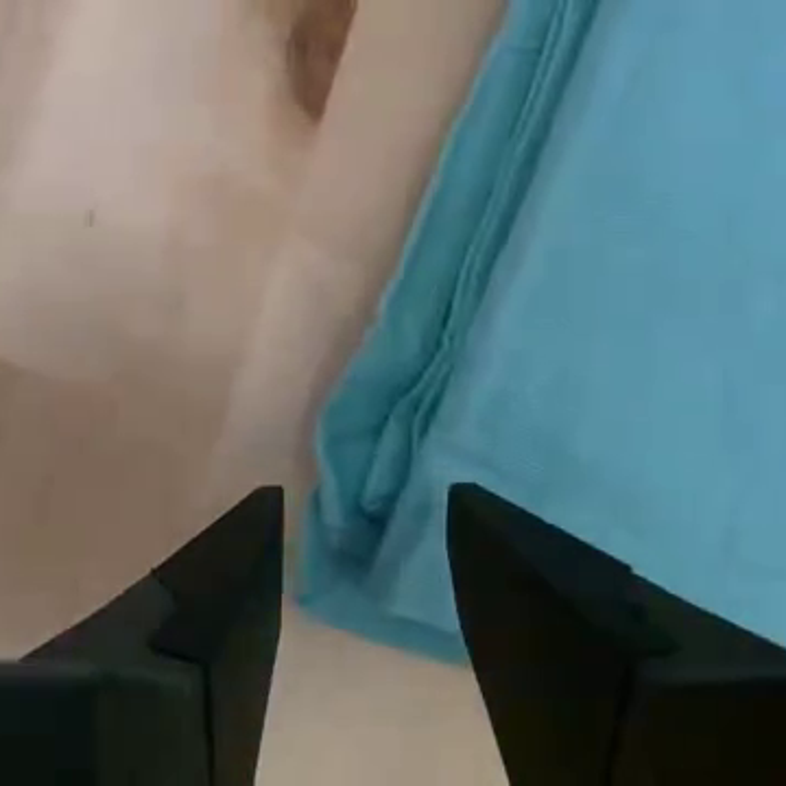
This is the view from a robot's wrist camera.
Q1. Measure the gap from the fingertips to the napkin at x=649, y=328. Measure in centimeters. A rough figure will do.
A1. 8

